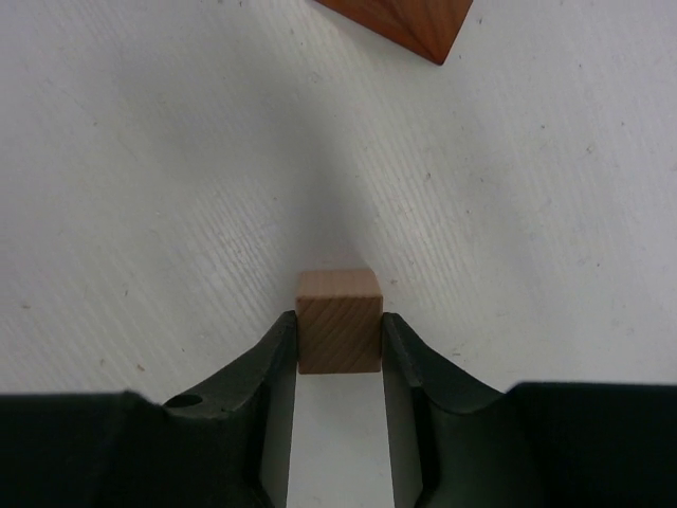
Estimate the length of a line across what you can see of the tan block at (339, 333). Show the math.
Actual size ≈ 3.9 cm
Edge pixels: (338, 270), (341, 373)
Size in pixels = sqrt((341 - 338)^2 + (373 - 270)^2) = 103 px
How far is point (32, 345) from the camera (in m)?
0.176
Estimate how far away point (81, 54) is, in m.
0.152
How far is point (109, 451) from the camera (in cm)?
3.2
